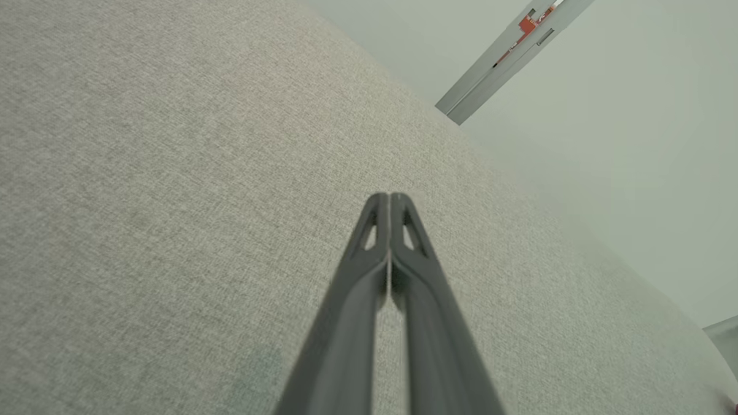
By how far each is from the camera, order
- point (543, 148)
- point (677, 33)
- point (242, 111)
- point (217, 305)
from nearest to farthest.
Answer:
point (217, 305), point (242, 111), point (677, 33), point (543, 148)

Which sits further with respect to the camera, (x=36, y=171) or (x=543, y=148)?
(x=543, y=148)

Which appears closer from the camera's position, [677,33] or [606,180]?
[677,33]

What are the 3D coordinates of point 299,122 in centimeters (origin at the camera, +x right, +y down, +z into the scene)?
(-4.9, -6.1, 24.8)

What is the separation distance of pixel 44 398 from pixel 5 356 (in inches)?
0.74

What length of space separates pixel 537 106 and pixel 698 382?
1.662 feet

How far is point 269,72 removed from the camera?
0.26 metres

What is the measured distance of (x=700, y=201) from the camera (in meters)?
0.74

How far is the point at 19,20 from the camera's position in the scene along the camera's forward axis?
0.18 m

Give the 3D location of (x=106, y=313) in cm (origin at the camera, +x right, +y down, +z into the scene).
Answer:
(-9.8, 4.0, 13.5)

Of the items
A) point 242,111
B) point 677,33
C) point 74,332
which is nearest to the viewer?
point 74,332

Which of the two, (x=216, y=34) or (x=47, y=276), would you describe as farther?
(x=216, y=34)

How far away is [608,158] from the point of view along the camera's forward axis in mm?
728

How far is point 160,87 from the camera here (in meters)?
0.20

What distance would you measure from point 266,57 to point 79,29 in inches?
4.57

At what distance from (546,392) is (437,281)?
22.2 cm

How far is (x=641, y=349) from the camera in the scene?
35.3 centimetres

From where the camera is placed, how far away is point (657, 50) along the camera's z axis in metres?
0.58

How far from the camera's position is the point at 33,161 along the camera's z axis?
14.6 centimetres

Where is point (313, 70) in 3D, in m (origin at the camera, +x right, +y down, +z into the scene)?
(-0.047, -0.118, 0.298)

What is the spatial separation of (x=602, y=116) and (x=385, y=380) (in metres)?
0.72

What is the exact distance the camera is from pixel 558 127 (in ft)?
2.33

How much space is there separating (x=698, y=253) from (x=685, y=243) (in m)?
0.05
